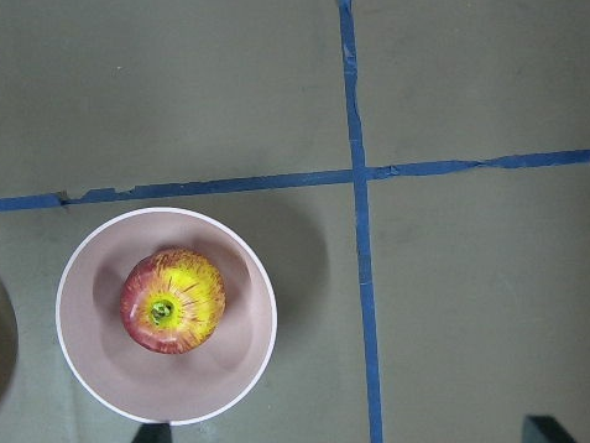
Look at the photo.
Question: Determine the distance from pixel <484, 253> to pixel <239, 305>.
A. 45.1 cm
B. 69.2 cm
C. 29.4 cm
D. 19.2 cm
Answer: D

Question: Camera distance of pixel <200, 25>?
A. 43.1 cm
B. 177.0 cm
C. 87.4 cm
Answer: A

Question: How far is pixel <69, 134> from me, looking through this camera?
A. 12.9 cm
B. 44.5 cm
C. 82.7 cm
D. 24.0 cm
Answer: B

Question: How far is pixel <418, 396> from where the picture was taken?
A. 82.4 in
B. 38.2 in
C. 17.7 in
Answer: C

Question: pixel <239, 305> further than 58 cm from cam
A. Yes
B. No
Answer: B

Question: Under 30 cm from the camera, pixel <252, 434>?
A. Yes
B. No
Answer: B

